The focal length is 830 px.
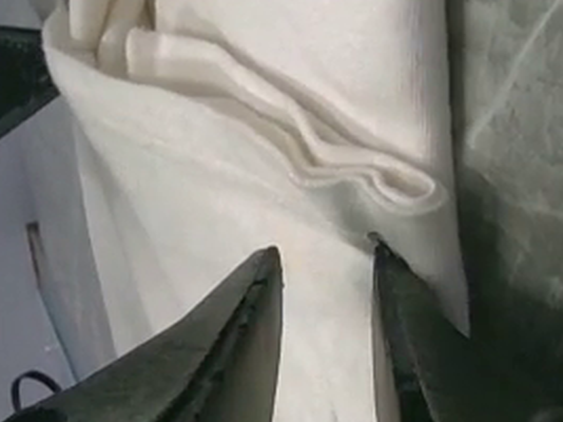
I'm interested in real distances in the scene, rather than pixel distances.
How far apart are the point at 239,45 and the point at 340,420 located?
8.8 centimetres

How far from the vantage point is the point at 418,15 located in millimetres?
118

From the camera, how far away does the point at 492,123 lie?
11.7cm

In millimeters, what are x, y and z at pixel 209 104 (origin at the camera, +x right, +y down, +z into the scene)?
(-15, -23, 182)

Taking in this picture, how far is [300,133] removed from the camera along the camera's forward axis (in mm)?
158

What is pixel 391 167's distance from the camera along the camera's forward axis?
5.26 inches

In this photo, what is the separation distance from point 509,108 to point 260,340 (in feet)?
0.176

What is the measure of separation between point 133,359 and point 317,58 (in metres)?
0.071

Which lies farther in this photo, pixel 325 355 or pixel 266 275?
pixel 325 355

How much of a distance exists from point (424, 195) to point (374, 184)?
11 millimetres

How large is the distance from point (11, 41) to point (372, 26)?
0.552ft

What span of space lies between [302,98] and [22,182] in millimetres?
635

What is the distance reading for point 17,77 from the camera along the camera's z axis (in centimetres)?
26.5

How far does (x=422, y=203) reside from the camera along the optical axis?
4.95 inches

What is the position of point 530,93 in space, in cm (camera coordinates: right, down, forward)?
(3.3, -1.6, 10.8)

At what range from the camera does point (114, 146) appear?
23.9cm

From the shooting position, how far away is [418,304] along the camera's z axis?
113 mm

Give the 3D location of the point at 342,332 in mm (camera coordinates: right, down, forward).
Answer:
(13, 25, 177)

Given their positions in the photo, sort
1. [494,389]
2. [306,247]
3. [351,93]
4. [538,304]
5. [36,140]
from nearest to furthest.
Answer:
1. [494,389]
2. [538,304]
3. [351,93]
4. [306,247]
5. [36,140]

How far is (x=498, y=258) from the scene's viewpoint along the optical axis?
125 millimetres

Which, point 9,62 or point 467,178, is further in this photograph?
point 9,62

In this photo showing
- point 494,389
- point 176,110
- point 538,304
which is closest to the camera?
point 494,389
